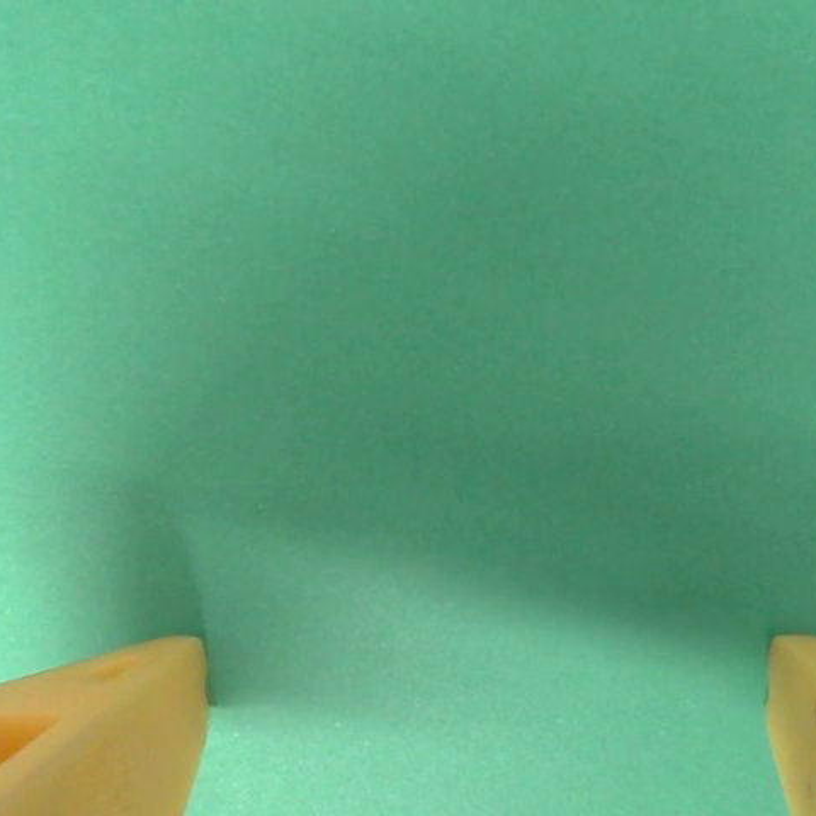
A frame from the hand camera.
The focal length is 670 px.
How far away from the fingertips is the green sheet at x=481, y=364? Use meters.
Around 0.044 meters

